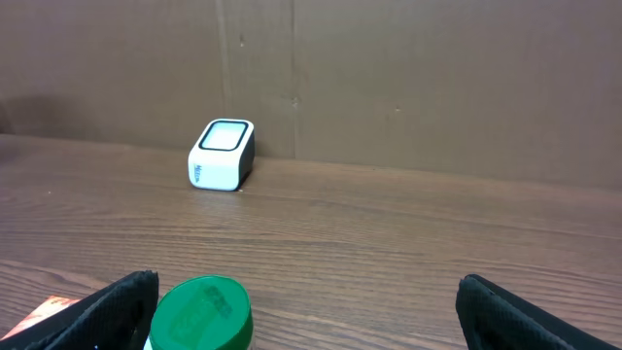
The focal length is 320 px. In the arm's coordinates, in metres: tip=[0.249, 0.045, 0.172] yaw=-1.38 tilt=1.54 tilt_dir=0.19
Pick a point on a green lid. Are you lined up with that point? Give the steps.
Green lid: pixel (201, 320)
Going straight down, the gripper lands: below the image
Error right in the image ≈ -0.069 m
Error up in the image ≈ 0.070 m
Image right, in the arm's axes = (cos(yaw), sin(yaw)) = (cos(-1.38), sin(-1.38)) = (0.190, -0.982)
Image up, in the arm's axes = (-sin(yaw), cos(yaw)) = (0.982, 0.190)
Move = error right × image right + error up × image up = -0.069 × (0.190, -0.982) + 0.070 × (0.982, 0.190) = (0.056, 0.081) m
New position = tip + move = (0.249, 0.045) + (0.056, 0.081) = (0.305, 0.126) m
Distance to move = √(0.056² + 0.081²) = 0.098 m
Lined up (within 0.02 m)? 0.098 ≥ 0.02, so no
